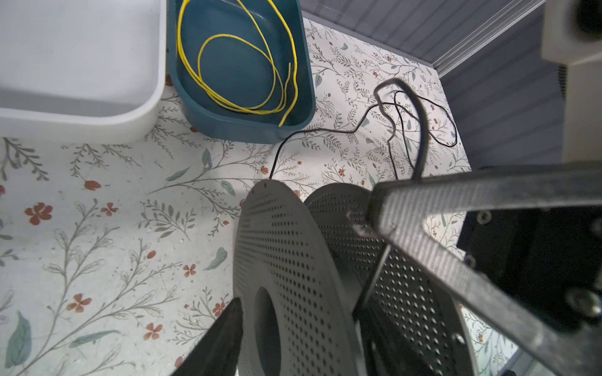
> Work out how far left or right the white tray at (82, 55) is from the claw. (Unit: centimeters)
Left 22.8 cm.
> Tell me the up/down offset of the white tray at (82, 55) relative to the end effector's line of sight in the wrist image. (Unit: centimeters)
Up 10.5 cm.
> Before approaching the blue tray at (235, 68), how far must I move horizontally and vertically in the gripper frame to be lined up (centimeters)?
Left 9.2 cm; up 9.6 cm.
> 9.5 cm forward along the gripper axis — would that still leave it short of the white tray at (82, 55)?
Yep.
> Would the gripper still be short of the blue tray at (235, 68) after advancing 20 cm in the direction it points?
Yep.
